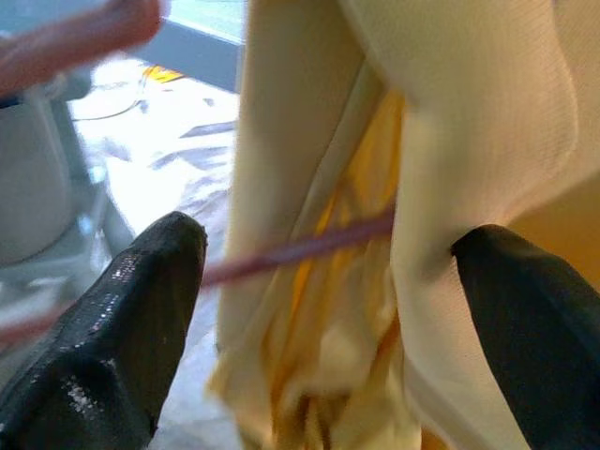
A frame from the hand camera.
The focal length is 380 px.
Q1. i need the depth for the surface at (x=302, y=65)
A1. Its depth is about 8.9 cm.

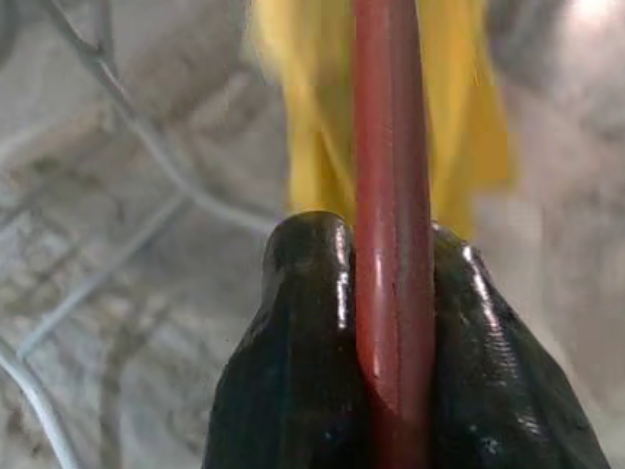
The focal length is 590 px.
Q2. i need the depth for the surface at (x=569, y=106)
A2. Its depth is about 114.6 cm.

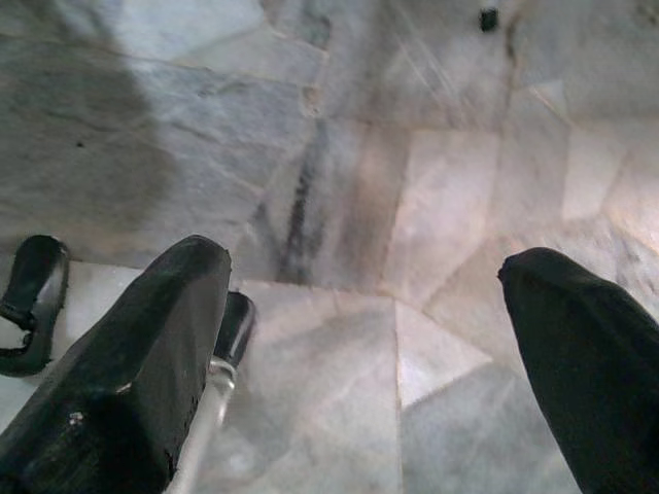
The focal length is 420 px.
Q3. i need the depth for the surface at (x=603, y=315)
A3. Its depth is about 6.8 cm.

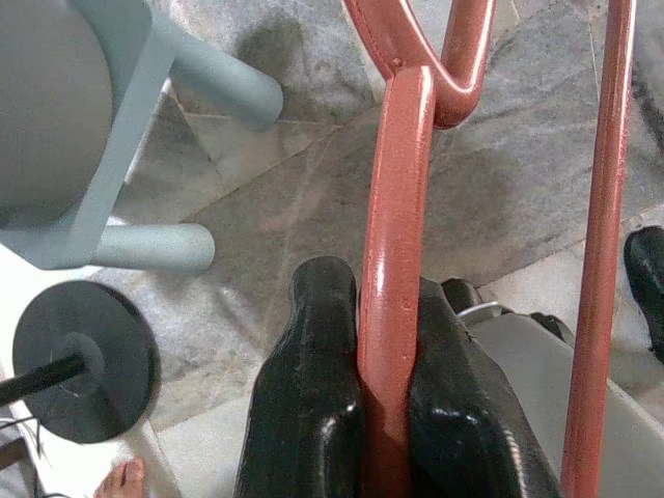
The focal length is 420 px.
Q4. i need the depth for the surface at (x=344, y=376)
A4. Its depth is about 6.0 cm.

